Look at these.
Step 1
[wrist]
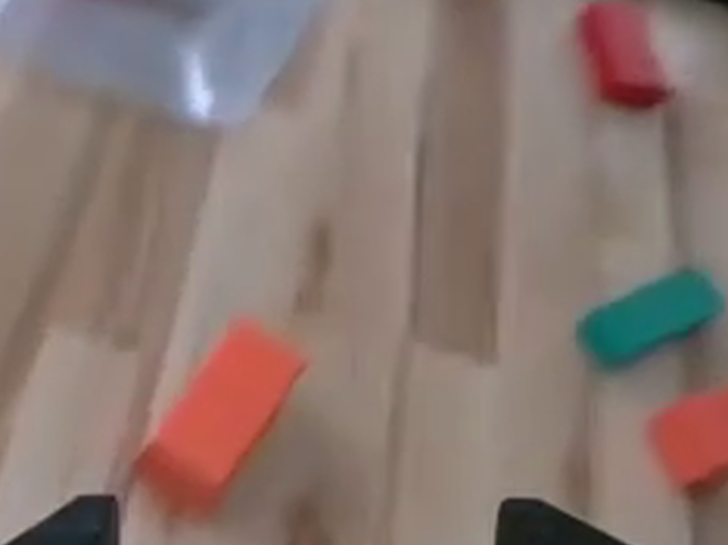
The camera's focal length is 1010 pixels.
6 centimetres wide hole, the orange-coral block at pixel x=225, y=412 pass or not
Yes

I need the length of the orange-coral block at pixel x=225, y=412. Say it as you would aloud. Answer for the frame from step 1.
Seven centimetres

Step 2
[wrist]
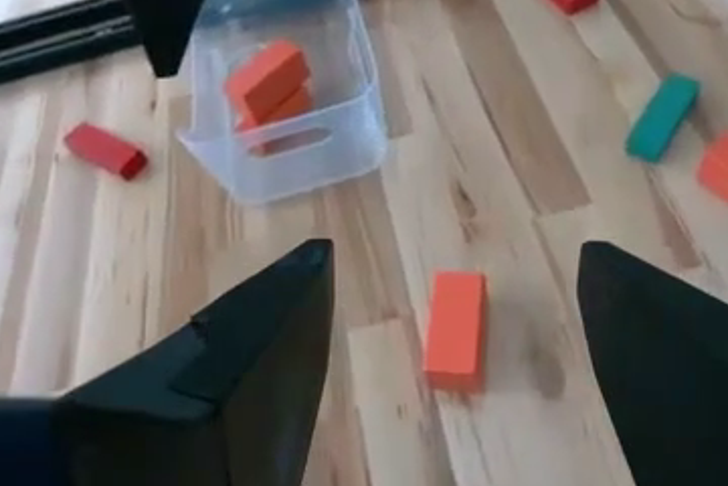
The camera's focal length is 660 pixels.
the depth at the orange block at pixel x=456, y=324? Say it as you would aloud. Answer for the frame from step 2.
Thirty-seven centimetres

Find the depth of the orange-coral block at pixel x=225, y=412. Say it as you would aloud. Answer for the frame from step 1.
Thirty-three centimetres

